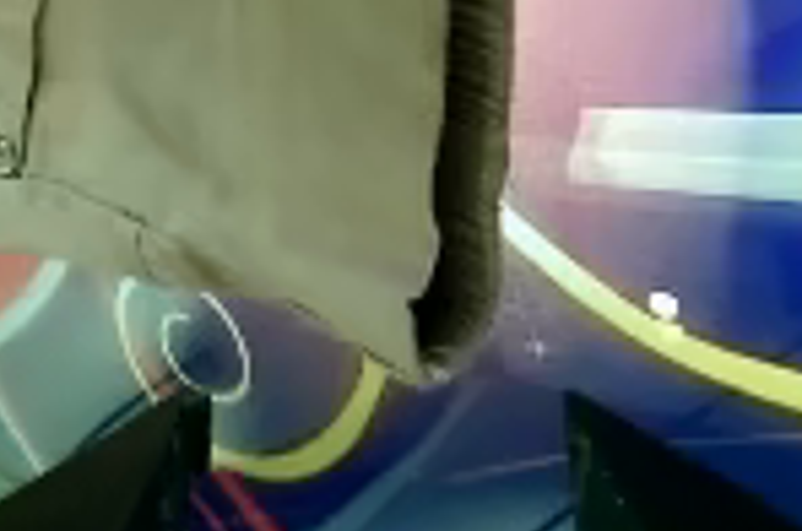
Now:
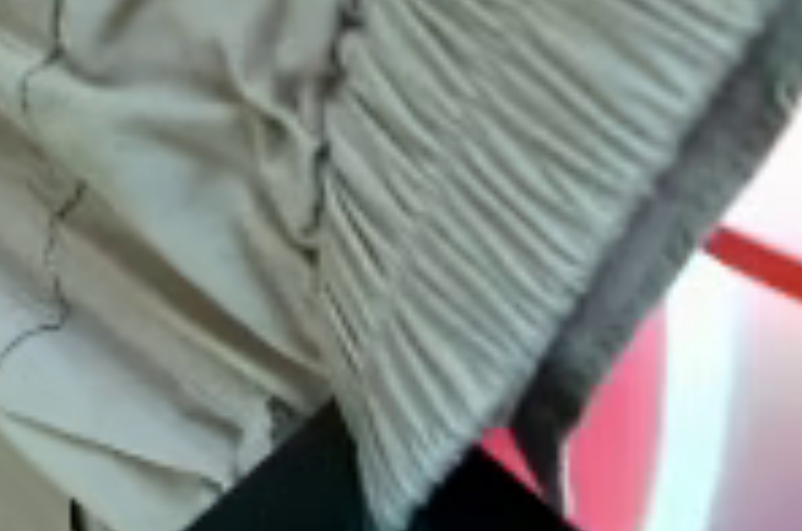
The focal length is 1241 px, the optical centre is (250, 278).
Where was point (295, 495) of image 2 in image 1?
on the gripper
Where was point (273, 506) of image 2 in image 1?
on the gripper
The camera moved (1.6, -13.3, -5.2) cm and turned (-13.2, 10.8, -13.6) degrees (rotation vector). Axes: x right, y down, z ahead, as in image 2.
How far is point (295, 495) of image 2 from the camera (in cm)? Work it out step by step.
Same point in image 1: it moves with the camera, so can't triangulate
Estimated depth ≈ 13.0 cm
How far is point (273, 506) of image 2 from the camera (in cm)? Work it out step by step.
Same point in image 1: it moves with the camera, so can't triangulate
Estimated depth ≈ 12.7 cm
